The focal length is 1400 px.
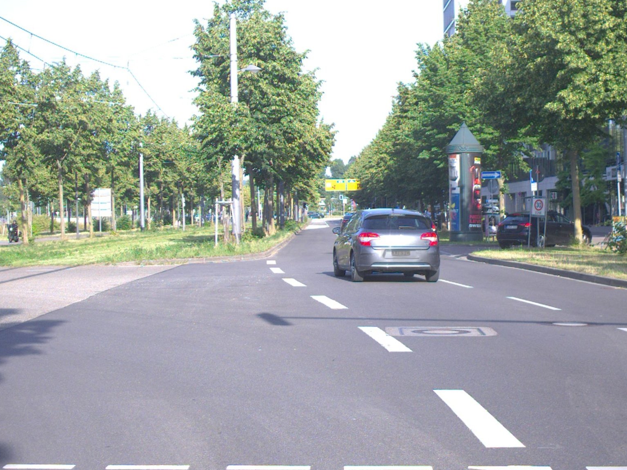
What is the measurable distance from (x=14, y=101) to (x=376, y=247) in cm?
3387

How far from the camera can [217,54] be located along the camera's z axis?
5743 cm

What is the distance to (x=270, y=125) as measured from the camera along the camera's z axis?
57.4 meters

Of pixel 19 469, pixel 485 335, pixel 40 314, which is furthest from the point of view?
pixel 40 314

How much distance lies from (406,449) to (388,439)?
41 centimetres

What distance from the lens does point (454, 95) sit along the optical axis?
6592 centimetres

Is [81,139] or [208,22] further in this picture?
[81,139]

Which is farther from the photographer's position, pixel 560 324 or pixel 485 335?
pixel 560 324

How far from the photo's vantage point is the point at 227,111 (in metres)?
47.8

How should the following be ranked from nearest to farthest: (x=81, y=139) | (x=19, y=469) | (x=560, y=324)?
(x=19, y=469)
(x=560, y=324)
(x=81, y=139)

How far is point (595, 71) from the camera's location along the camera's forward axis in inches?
1442

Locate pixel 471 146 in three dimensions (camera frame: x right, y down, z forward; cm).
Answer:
(705, -392, 6251)

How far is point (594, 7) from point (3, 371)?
26717 mm

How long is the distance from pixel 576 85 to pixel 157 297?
1764cm

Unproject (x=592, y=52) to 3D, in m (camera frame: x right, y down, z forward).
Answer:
(7.19, -4.67, 36.06)

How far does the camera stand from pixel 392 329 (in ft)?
57.5

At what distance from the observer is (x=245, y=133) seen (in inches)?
1897

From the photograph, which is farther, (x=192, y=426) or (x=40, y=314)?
(x=40, y=314)

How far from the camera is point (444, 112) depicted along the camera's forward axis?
6601 centimetres

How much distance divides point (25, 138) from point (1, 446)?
61550mm

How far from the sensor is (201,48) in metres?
58.8

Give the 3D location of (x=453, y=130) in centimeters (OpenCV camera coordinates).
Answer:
(690, -513, 6905)

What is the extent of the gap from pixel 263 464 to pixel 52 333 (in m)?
8.90
